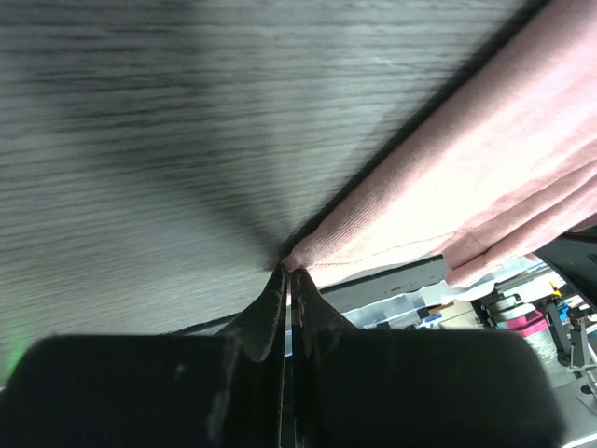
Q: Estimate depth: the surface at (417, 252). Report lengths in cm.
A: 19.3
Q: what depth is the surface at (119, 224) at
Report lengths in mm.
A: 83
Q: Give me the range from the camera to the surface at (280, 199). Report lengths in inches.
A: 4.0
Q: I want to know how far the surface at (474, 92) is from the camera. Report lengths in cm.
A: 7.9
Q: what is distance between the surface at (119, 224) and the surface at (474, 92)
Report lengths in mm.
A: 84
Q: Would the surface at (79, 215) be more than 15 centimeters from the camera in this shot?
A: No.
